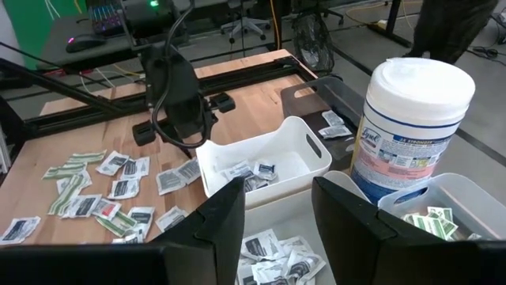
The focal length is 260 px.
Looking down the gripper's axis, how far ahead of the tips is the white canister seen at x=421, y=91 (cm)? about 17 cm
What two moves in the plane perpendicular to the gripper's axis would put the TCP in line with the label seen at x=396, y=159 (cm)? right 16 cm, down 7 cm
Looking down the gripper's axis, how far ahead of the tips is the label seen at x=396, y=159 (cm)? about 19 cm
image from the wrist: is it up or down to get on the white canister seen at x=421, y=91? up
